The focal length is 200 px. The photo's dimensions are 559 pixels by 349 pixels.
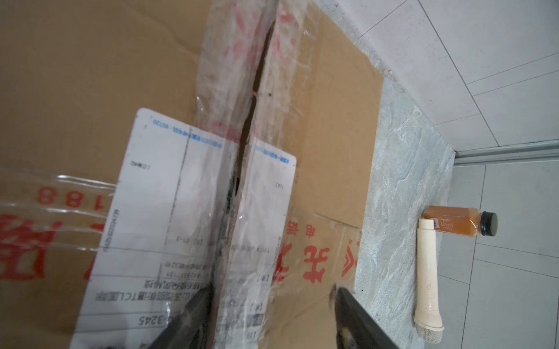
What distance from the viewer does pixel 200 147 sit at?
83 millimetres

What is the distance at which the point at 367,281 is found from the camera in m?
0.353

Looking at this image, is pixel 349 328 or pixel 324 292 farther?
pixel 324 292

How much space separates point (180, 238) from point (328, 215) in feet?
0.262

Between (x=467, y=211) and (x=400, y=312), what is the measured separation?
23.3cm

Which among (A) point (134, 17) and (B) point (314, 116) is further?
(B) point (314, 116)

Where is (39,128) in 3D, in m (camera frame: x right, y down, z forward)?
(-0.077, -0.020, 0.066)

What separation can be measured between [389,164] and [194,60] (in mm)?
400

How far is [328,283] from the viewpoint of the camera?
0.383ft

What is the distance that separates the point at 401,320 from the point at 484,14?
511 mm

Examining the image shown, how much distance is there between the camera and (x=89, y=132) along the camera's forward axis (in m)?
0.070

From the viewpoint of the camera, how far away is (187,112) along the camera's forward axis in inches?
3.24

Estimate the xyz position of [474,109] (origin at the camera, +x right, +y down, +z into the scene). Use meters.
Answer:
(0.447, -0.162, 0.428)

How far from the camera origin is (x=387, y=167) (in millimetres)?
380

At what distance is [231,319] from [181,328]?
0.022 m

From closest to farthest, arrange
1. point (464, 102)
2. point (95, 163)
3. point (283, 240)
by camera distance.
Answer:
1. point (95, 163)
2. point (283, 240)
3. point (464, 102)

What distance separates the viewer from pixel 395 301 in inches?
15.71

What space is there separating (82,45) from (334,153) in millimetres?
121

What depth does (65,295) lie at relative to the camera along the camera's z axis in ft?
0.210

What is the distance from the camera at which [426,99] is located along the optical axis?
1.455 feet

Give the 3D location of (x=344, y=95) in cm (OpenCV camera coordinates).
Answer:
(4.9, -5.7, 12.7)

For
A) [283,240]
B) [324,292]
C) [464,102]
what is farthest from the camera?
[464,102]
